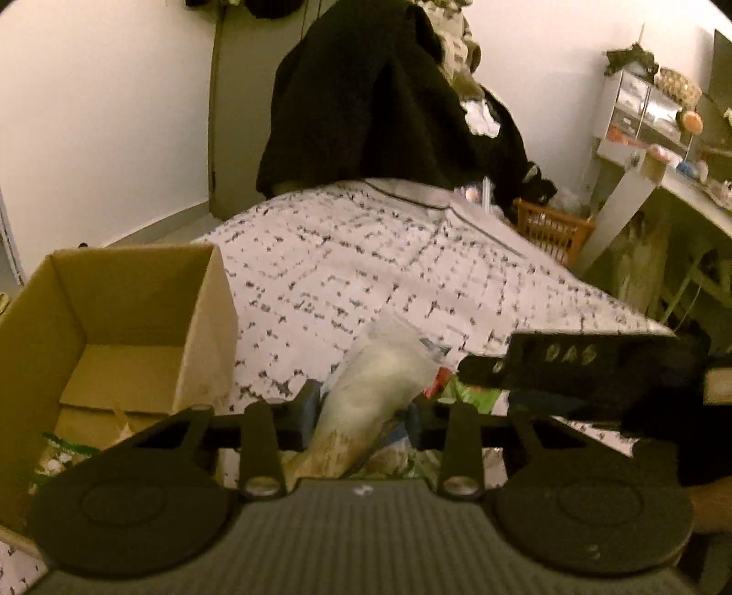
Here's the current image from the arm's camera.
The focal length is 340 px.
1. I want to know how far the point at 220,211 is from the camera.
56.0 in.
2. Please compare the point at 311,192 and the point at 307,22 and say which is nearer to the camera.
The point at 311,192.
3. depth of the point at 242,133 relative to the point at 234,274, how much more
32.7 in.
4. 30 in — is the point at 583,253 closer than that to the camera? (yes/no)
Yes.
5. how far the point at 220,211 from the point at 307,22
35.9 in.
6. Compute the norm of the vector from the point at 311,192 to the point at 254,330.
11.5 in.
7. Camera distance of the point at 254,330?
11.3 in.
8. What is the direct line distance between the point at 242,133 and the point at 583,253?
48.9 in.
